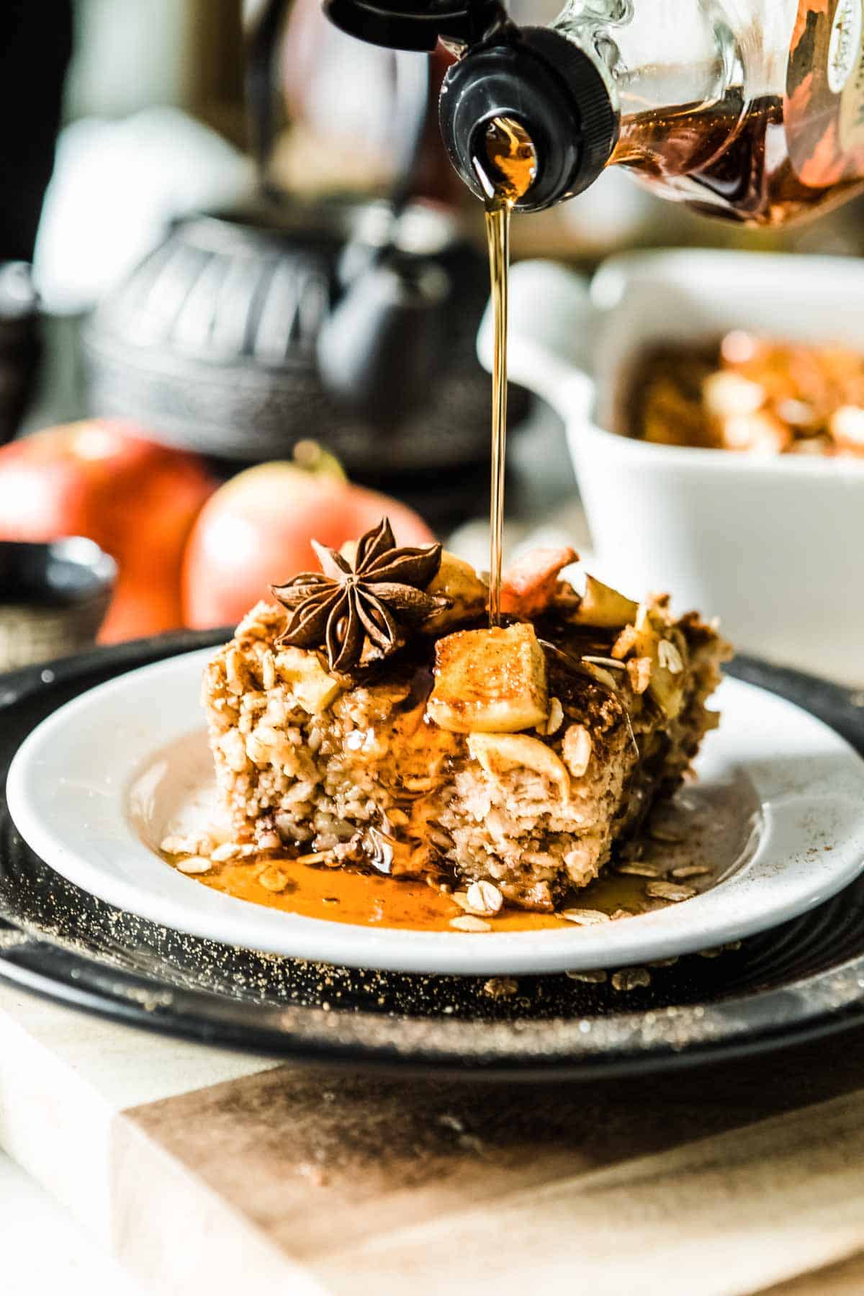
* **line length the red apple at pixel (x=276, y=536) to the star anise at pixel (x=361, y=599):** 21.2 cm.
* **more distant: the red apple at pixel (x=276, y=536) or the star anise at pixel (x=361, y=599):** The red apple.
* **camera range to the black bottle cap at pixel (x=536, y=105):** 37.5 cm.
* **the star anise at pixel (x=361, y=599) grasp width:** 3.5 cm.
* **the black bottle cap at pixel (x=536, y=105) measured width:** 3.1 cm.
